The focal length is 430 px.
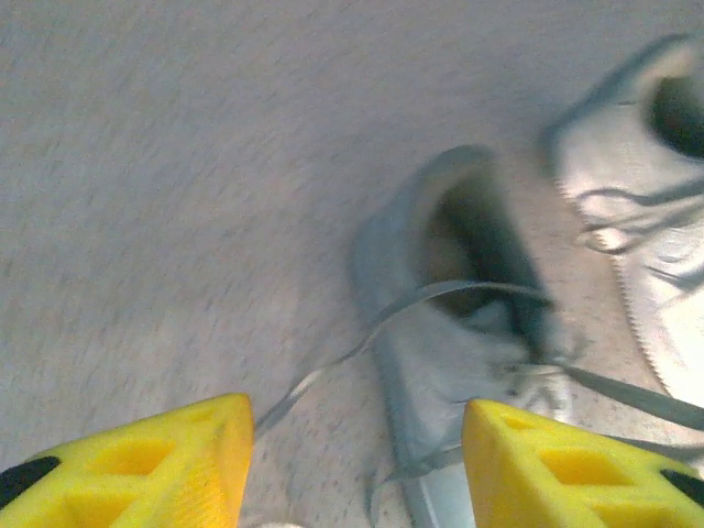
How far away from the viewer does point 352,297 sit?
293 millimetres

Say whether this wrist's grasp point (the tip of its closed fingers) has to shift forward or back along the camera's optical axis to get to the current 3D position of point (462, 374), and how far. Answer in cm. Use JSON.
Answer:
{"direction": "forward", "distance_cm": 11.0}

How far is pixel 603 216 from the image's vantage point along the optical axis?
334 millimetres

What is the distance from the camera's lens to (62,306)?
0.830ft

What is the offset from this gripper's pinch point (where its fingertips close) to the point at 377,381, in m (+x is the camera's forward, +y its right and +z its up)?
(0.186, 0.016, -0.042)

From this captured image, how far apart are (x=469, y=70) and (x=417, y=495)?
13.58 inches

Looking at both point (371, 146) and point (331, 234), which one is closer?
point (331, 234)

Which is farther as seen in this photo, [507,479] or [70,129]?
[70,129]

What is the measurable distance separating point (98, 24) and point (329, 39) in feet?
0.583

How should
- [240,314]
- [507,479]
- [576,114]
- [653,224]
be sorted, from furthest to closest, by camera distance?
[576,114]
[653,224]
[240,314]
[507,479]

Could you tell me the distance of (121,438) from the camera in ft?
0.234

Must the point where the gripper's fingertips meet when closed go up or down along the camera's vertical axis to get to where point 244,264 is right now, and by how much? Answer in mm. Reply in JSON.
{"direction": "up", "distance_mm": 33}

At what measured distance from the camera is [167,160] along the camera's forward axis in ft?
0.973

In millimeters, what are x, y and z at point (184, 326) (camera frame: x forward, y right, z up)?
(264, -104, -39)

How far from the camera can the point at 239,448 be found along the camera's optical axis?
8.6 centimetres

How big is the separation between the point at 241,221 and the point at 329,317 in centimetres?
8.9

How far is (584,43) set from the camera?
433mm

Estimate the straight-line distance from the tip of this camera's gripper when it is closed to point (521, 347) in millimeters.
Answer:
123

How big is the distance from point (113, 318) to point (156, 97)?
16.3 cm

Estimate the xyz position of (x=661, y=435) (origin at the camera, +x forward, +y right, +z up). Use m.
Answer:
(0.309, 0.226, -0.125)

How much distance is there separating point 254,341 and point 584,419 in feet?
0.776

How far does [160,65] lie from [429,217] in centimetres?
24.6

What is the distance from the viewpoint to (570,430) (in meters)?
0.074

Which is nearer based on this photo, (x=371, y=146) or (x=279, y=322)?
(x=279, y=322)

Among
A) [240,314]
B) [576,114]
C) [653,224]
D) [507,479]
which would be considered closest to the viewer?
[507,479]

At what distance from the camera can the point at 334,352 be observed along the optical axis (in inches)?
10.97

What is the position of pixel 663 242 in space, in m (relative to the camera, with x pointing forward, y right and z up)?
(0.295, 0.217, 0.015)
